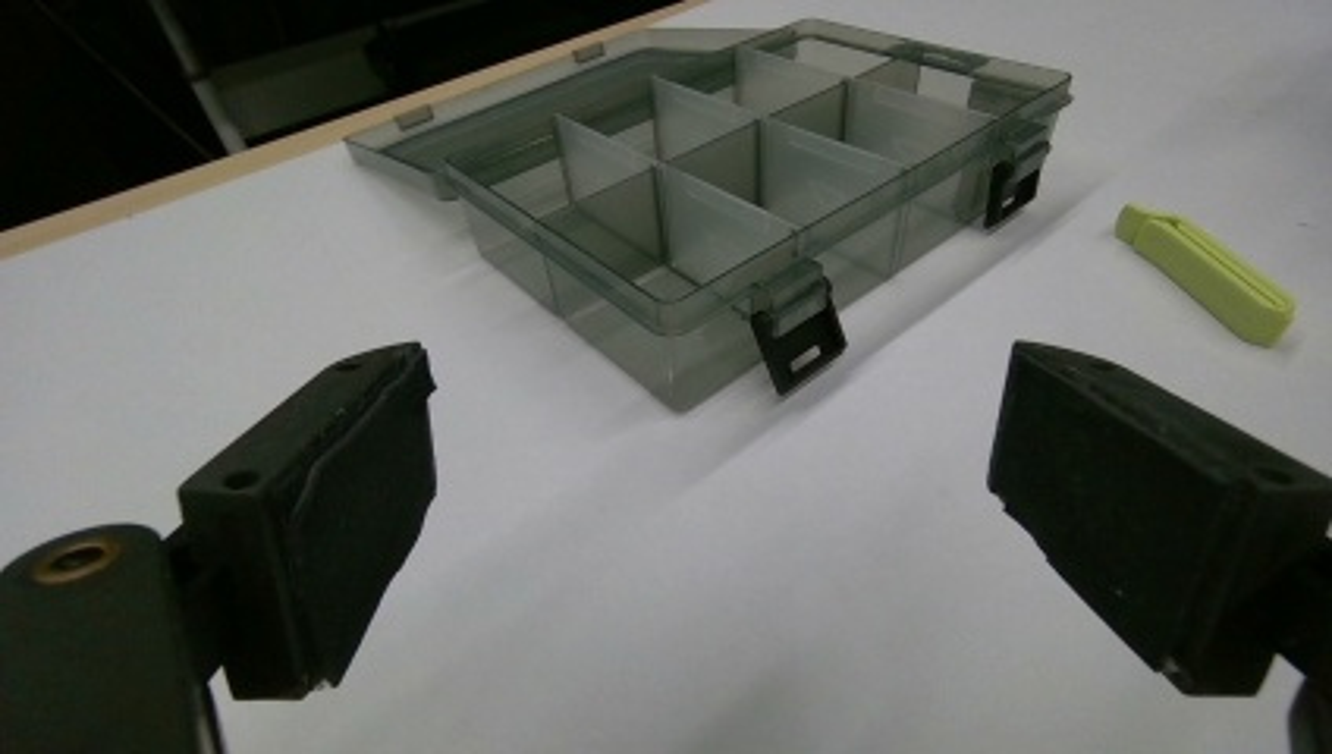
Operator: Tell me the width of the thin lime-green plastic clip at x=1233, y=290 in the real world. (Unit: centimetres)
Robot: 1.7 centimetres
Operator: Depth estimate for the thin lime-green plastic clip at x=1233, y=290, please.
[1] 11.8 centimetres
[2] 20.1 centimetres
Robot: 2
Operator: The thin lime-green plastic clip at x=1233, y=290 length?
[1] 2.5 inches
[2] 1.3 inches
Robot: 1
